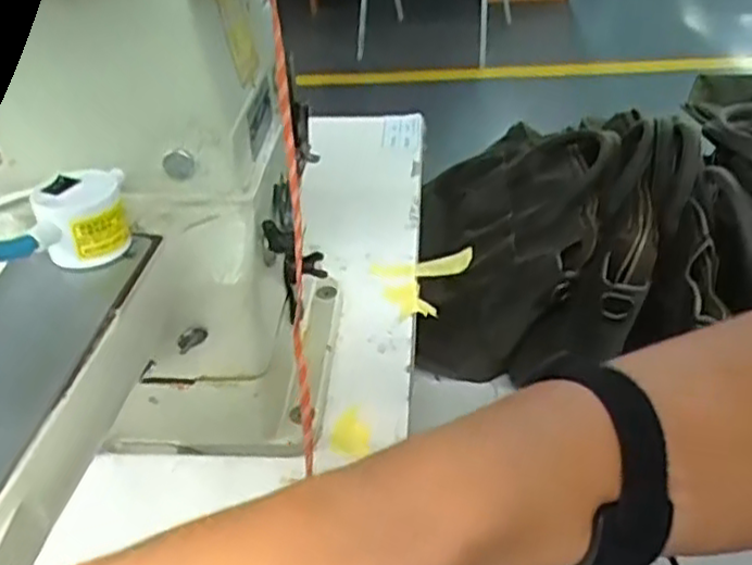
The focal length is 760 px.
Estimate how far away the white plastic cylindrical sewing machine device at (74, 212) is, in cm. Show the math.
Endpoints: (33, 229), (130, 229)
Real size ≈ 4.3 cm
Apparent size = 130 - 33 = 97 px
Distance from the camera = focal length * real size / apparent size = 760 * 4.3 / 97 = 33.7 cm
